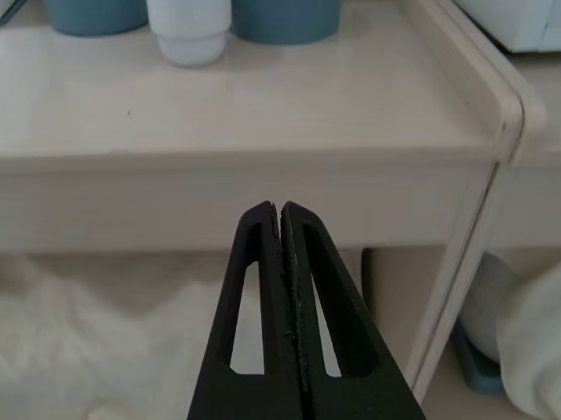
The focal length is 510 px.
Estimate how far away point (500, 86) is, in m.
0.362
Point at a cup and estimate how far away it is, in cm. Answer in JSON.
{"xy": [187, 10], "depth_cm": 42.8}
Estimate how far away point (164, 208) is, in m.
0.399
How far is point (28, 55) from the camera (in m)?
0.495
